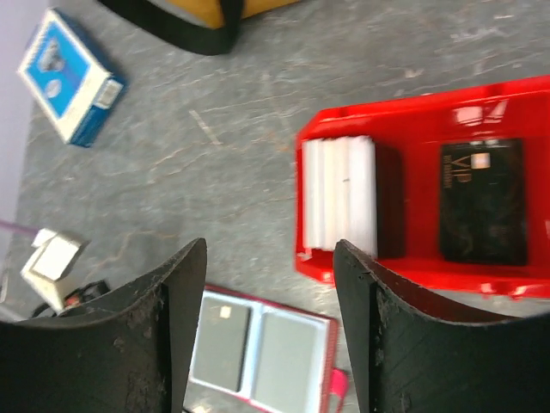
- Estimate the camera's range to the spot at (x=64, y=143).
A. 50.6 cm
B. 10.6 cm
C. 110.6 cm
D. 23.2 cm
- A
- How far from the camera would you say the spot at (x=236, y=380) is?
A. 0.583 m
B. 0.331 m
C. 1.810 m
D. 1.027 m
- B
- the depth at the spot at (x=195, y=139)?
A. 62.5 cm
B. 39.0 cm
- B
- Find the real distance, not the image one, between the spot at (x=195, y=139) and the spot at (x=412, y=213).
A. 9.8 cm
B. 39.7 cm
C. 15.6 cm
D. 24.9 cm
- D
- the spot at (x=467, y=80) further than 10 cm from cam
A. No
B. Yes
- B
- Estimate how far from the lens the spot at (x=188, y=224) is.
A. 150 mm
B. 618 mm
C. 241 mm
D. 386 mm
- D
